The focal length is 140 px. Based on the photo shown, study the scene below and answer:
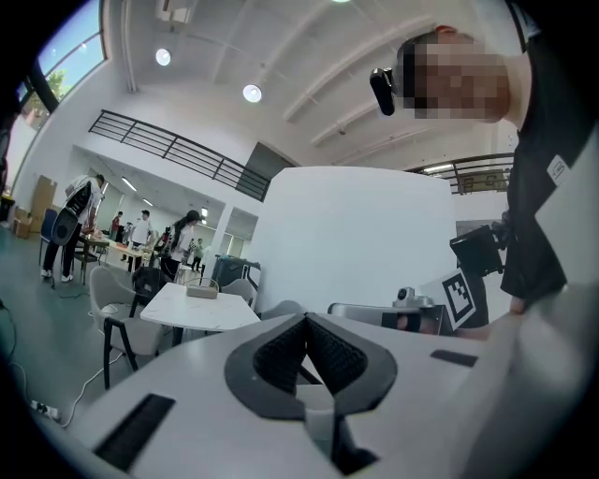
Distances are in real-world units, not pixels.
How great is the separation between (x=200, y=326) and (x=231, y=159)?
14.563 ft

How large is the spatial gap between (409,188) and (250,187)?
4.05 meters

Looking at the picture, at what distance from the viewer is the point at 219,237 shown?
3339mm

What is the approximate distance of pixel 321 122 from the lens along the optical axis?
394.5 cm

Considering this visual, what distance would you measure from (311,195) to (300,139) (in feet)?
13.37

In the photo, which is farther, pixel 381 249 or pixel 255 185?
pixel 255 185

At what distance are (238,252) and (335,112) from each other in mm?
6539

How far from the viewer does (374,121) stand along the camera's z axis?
3.31 metres

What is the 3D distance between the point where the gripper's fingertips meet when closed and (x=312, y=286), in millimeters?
1524

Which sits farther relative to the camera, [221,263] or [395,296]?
[221,263]

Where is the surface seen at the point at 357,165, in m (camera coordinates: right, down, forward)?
(2.336, -3.159, 5.128)

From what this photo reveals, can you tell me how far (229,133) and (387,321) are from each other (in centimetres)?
530.5

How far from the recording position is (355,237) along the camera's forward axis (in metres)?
1.33

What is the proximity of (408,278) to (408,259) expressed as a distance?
138mm

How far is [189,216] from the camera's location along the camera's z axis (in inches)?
65.25

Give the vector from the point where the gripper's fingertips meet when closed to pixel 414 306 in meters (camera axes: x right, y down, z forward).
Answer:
(0.129, 0.024, 0.025)

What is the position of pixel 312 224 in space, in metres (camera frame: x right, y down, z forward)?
(0.155, -0.248, 1.909)

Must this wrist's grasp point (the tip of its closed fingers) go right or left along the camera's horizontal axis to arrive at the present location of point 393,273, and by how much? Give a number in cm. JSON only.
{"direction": "right", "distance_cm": 69.5}

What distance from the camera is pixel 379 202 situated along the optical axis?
120.9 cm

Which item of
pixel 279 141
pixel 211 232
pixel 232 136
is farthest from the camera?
pixel 211 232

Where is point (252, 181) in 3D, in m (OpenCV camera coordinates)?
(-1.494, -1.862, 4.036)

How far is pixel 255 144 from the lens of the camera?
397.7cm

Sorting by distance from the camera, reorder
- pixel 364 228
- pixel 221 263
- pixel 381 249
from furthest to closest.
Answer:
1. pixel 221 263
2. pixel 364 228
3. pixel 381 249

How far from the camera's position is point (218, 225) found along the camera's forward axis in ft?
10.86

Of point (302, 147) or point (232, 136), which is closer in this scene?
point (232, 136)

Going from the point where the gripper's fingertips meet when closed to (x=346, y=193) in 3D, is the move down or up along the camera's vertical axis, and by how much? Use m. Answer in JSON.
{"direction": "up", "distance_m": 0.635}

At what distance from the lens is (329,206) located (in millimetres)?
1744
